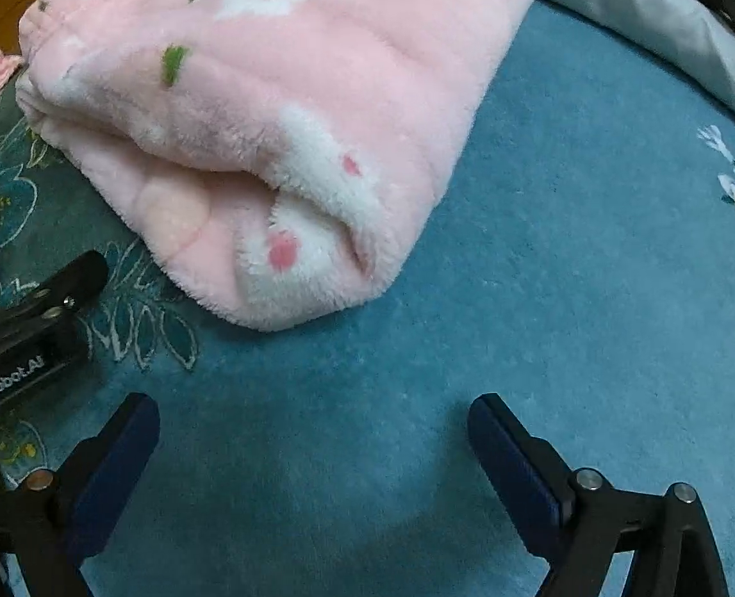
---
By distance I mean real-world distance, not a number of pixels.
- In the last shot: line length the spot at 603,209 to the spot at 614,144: 0.048 m
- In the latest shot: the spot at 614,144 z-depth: 0.168 m
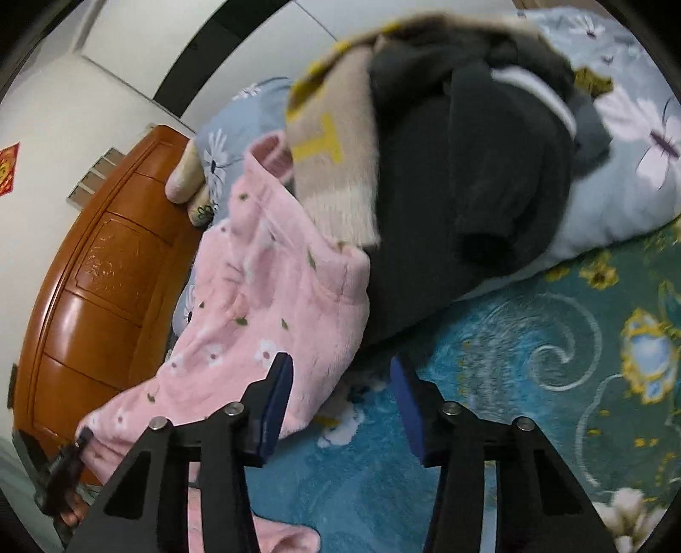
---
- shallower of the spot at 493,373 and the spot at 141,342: The spot at 493,373
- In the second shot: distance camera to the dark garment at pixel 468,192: 0.149 m
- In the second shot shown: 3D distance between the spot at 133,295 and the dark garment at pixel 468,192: 1.030 m
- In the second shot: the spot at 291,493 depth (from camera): 0.250 m
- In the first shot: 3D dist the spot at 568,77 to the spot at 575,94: 0.016 m
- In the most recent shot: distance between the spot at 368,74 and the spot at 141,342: 1.024 m
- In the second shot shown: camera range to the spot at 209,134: 0.649 m
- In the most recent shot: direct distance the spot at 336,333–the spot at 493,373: 0.140 m
